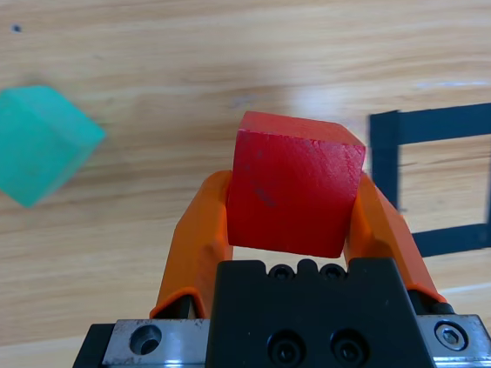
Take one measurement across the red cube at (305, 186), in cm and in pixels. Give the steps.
Physical size ≈ 3.9 cm
Opposite edges: (233, 177), (355, 193)
Apparent size = √((355 - 233)² + (193 - 177)²) = 123 px
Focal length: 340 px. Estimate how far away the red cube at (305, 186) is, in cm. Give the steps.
Depth = focal length · physical size / apparent size = 340 · 3.9 / 123 = 10.8 cm
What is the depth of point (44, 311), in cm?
22.1
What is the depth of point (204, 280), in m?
0.09
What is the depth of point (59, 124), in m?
0.16
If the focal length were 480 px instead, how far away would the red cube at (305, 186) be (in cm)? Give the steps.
Depth = focal length · physical size / apparent size = 480 · 3.9 / 123 = 15.2 cm
